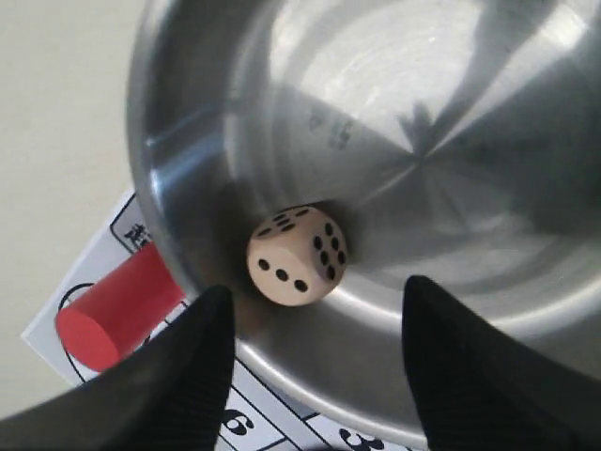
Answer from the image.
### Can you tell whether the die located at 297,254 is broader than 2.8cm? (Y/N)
Y

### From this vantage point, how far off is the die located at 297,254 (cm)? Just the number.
16.4

